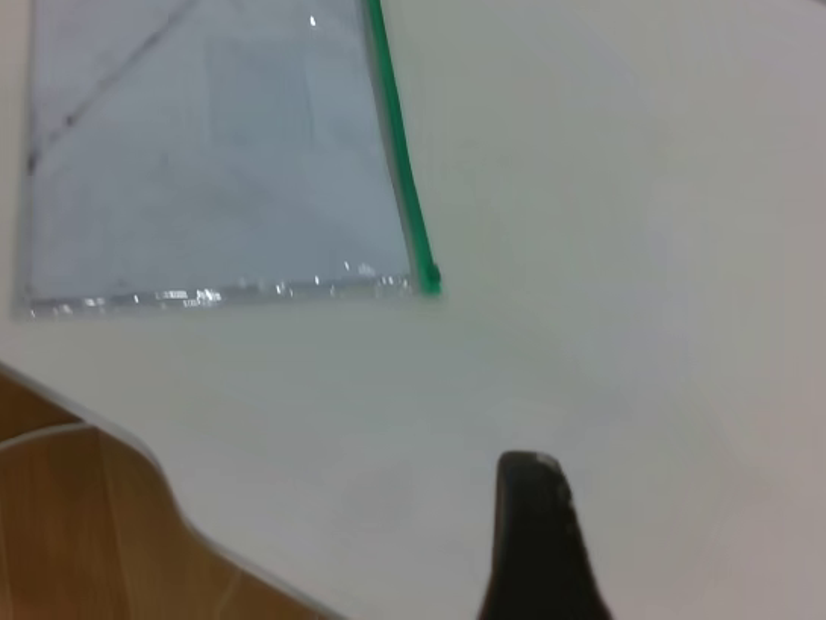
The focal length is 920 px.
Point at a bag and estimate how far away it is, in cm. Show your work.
Pixel: (208, 120)
Endpoints: (25, 114), (396, 95)
Apparent size = sqrt((396 - 25)**2 + (114 - 95)**2) = 371 px
Real size ~ 23.5 cm
Distance = focal length * real size / apparent size = 920 * 23.5 / 371 = 58.3 cm
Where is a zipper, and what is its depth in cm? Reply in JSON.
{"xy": [390, 120], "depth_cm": 60.3}
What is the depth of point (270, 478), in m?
0.473
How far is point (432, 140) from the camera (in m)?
0.601
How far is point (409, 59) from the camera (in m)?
0.635
